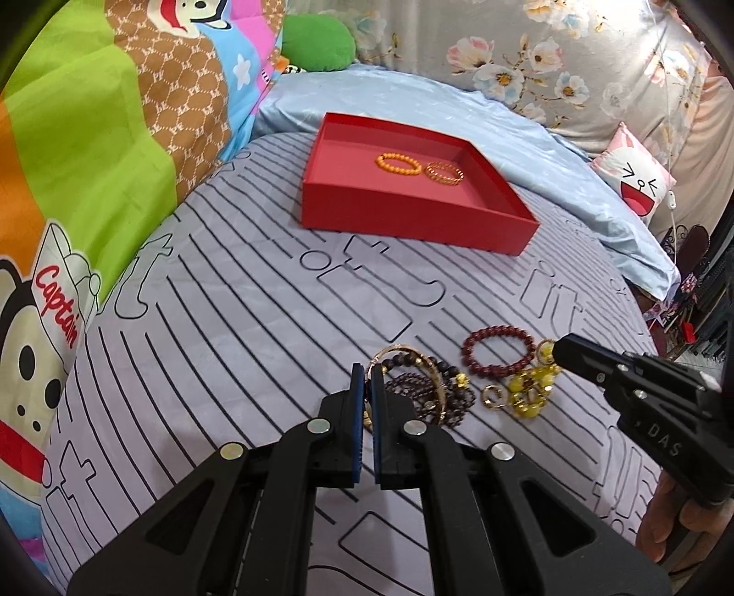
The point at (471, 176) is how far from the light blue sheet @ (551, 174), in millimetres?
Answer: 269 millimetres.
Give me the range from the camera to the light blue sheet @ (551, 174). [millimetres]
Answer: 477 millimetres.
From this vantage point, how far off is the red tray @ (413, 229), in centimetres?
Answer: 25.6 centimetres.
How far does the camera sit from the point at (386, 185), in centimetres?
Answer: 32.4 centimetres.
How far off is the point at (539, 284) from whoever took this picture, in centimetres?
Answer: 26.7 centimetres.
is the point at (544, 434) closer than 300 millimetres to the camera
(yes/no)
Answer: Yes.
